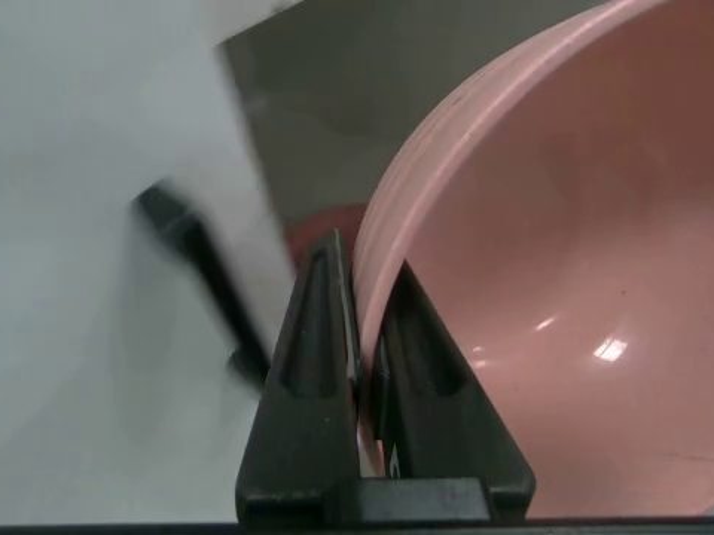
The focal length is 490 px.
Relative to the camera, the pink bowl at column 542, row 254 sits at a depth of 0.165 metres.
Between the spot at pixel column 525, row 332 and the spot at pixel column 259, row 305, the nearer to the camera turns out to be the spot at pixel column 525, row 332.
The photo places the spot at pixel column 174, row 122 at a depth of 0.154 metres.
